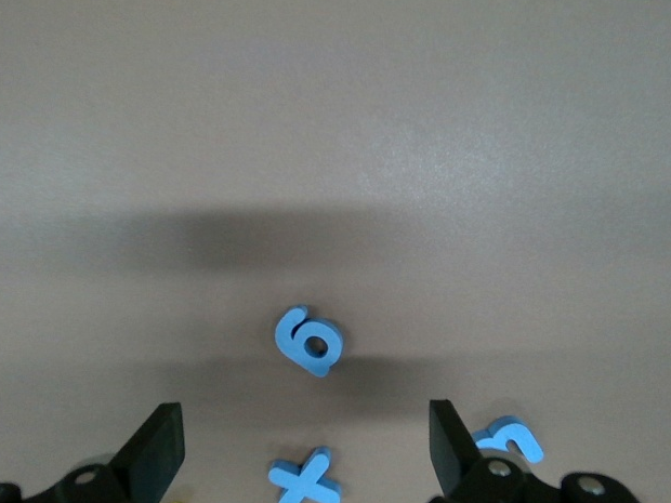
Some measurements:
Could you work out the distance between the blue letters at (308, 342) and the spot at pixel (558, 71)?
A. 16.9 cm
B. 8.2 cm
A
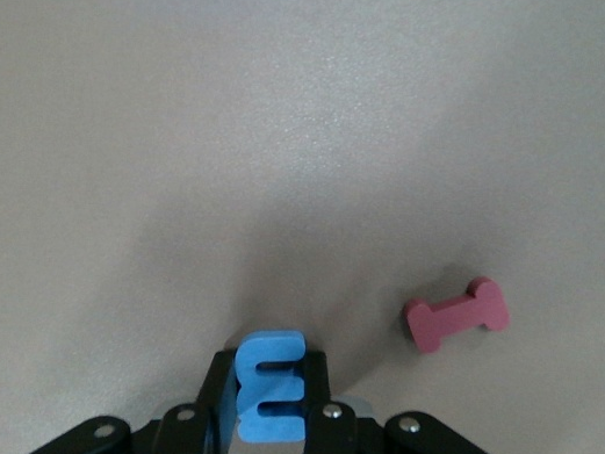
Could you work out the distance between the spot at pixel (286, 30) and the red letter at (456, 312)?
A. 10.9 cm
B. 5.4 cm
A
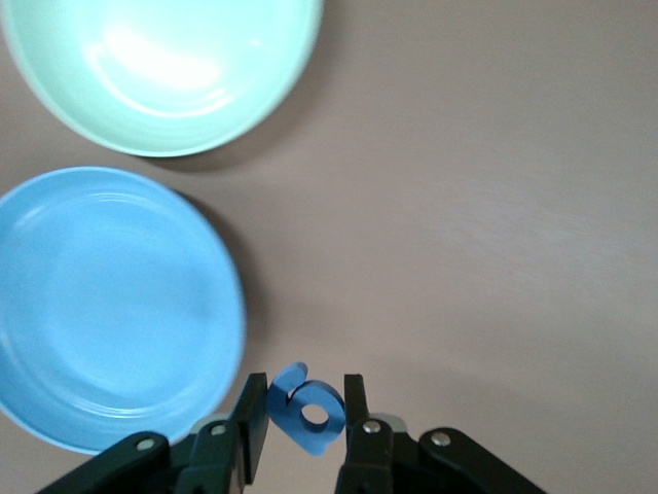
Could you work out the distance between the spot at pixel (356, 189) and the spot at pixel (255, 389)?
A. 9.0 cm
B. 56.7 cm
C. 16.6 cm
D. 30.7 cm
C
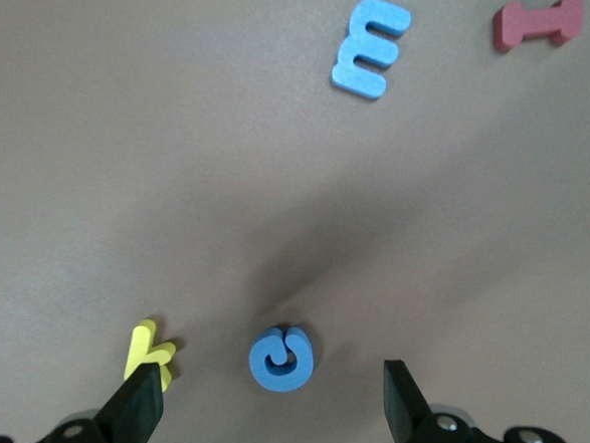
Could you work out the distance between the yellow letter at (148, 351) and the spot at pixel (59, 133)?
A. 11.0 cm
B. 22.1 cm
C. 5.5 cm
A
